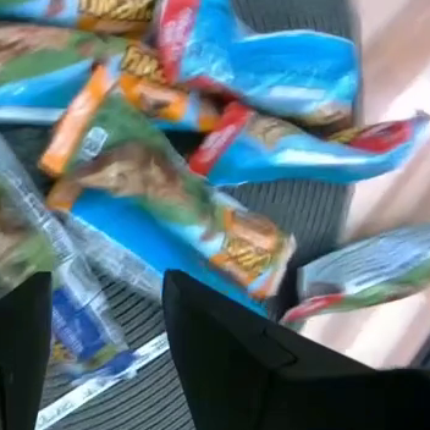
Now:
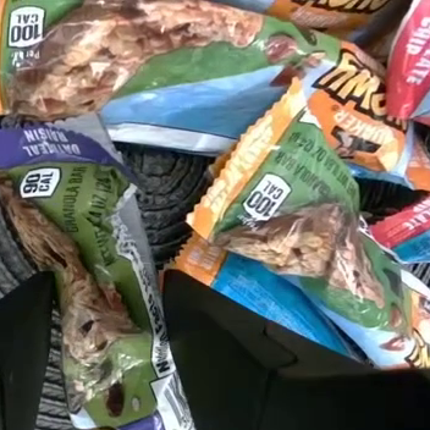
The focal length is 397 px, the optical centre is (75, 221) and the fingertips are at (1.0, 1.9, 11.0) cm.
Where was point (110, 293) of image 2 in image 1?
[5, 210]
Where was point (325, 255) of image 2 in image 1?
[140, 175]
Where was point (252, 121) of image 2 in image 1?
[75, 95]
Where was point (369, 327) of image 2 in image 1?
[188, 226]
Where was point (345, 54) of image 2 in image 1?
[131, 47]
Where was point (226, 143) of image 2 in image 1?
[65, 109]
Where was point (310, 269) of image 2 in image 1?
[135, 188]
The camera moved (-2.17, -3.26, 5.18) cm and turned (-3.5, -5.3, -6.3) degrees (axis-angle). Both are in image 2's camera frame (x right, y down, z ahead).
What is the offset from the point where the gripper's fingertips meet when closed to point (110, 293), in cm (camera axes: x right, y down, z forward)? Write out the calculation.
Same point in image 1: (5, 210)
Lens distortion: small
Corrected for the turn = (5, 210) rotated by (3.5, 5.3, 6.3) degrees = (45, 180)
Parallax in y = 180 − 293 = -113 px
Pixels from centre = 180 − 221 = -41 px
Depth = (focal length × move down − pixels from centre × move ahead) ÷ parallax = (397 × (-3.26) − (-41) × 5.18) ÷ (-113) = (-1294.22 − (-212.38)) ÷ (-113) = -1081.84 ÷ (-113) = 9.6 cm
Right of the camera = (x − centre x) × depth ÷ focal length = (110 − 75) × 9.6 ÷ 397 = 0.8 cm
Down from the camera = (y − centre y) × depth ÷ focal length = (293 − 221) × 9.6 ÷ 397 = 1.7 cm
Offset = (right, down, depth) − fingertips = (0.8, 1.7, 9.6) − (1.0, 1.9, 11.0) = (-0.2, -0.2, -1.4) cm
Between the fingers? yes
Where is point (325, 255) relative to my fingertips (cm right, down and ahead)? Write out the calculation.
Same point in image 1: (140, 175)
Lens distortion: small
Corrected for the turn = (140, 175) rotated by (3.5, 5.3, 6.3) degrees = (185, 159)
Parallax in x = 185 − 325 = -140 px
Pixels from centre = 185 − 75 = 110 px
Depth = (focal length × move right − pixels from centre × move ahead) ÷ parallax = (397 × (-2.17) − 110 × 5.18) ÷ (-140) = (-861.49 − 569.8) ÷ (-140) = -1431.29 ÷ (-140) = 10.2 cm
Right of the camera = (x − centre x) × depth ÷ focal length = (325 − 75) × 10.2 ÷ 397 = 6.4 cm
Down from the camera = (y − centre y) × depth ÷ focal length = (255 − 221) × 10.2 ÷ 397 = 0.9 cm
Offset = (right, down, depth) − fingertips = (6.4, 0.9, 10.2) − (1.0, 1.9, 11.0) = (5.4, -1.0, -0.8) cm
Between the fingers? no
